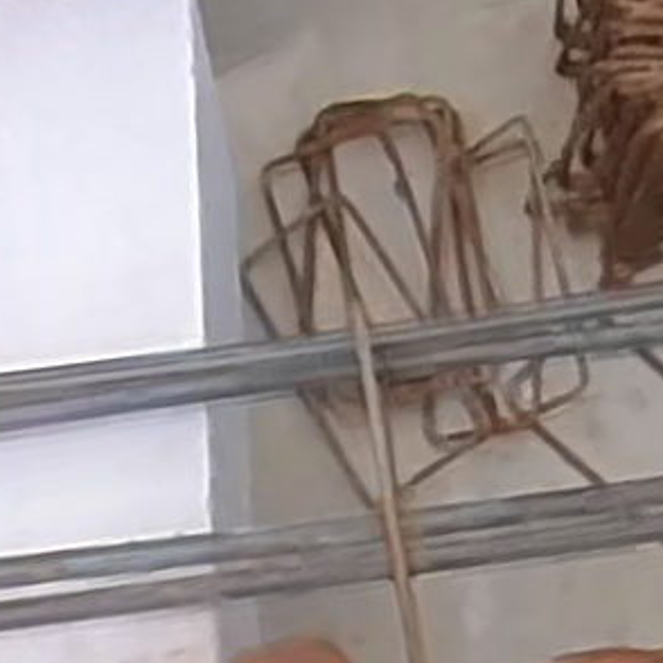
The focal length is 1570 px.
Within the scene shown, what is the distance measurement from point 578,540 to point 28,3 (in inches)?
14.87

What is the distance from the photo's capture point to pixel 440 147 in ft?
2.755

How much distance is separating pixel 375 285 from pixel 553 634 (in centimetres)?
20.1

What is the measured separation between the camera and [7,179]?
646mm

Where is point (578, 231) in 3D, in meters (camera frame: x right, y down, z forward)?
(0.131, -0.053, 0.824)

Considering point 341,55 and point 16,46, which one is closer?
point 16,46

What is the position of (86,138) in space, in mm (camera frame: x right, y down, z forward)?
(-100, -80, 654)

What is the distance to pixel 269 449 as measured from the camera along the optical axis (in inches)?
32.70

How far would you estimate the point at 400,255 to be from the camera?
2.718 ft

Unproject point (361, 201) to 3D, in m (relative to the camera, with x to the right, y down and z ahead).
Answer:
(0.016, -0.069, 0.840)

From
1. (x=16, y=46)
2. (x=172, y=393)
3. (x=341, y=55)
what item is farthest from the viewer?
(x=341, y=55)

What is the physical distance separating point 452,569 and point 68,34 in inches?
12.87

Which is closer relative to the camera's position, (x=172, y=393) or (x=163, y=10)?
(x=172, y=393)

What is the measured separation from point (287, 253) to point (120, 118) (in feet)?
0.653

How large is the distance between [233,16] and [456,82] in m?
0.168

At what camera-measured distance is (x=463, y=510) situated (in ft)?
2.615

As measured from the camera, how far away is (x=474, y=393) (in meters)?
0.805

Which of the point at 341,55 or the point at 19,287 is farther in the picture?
the point at 341,55

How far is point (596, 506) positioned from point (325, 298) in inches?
7.06

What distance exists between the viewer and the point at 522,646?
0.783 meters

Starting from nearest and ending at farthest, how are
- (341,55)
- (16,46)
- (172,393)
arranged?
(172,393), (16,46), (341,55)

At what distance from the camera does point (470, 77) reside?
90.9cm

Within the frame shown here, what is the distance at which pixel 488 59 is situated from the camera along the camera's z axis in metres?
0.914
